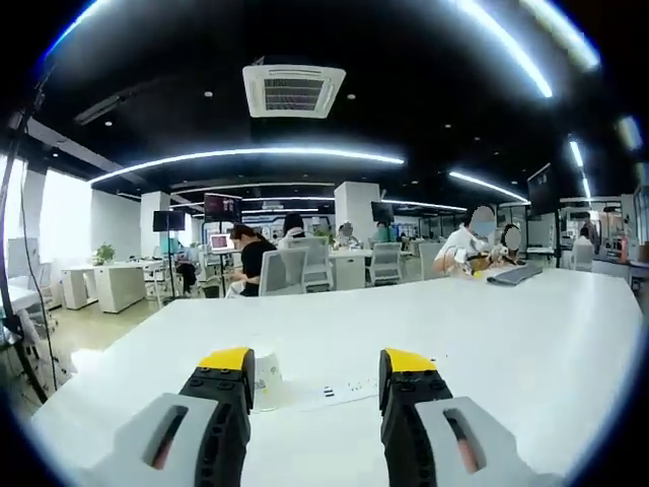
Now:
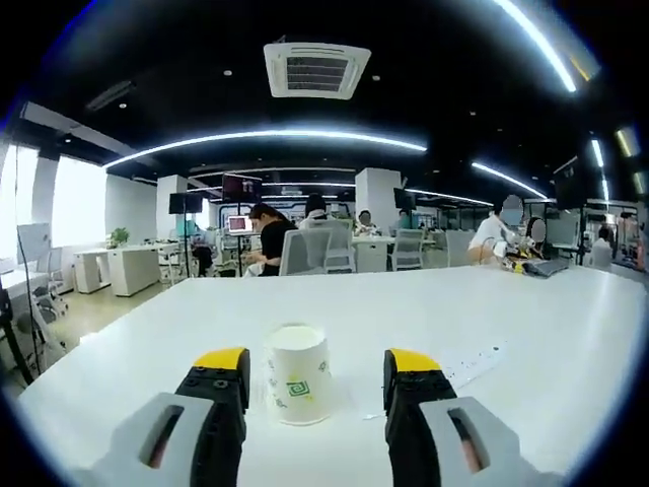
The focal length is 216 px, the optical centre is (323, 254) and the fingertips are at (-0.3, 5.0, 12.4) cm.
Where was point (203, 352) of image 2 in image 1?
[206, 354]
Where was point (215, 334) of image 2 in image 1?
[205, 349]
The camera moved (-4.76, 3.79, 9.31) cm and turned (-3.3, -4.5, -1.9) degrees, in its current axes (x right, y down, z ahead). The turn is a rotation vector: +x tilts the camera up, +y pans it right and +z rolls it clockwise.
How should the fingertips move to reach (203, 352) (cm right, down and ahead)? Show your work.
Same point in image 1: (206, 354)
Lens distortion: too large to triangulate
Depth ≈ 24.9 cm
Right of the camera ≈ -17.0 cm
Down from the camera ≈ 13.9 cm
From the fingertips = (right, down, depth) − fingertips = (-17.0, 13.9, 24.9) − (-0.3, 5.0, 12.4) = (-16.7, 8.9, 12.5) cm
Is that point where the fingertips would close? no
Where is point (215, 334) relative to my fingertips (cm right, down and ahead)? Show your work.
Same point in image 1: (205, 349)
Lens distortion: too large to triangulate
Depth ≈ 30.9 cm
Right of the camera ≈ -17.9 cm
Down from the camera ≈ 13.3 cm
From the fingertips = (right, down, depth) − fingertips = (-17.9, 13.3, 30.9) − (-0.3, 5.0, 12.4) = (-17.6, 8.3, 18.5) cm
Is that point where the fingertips would close? no
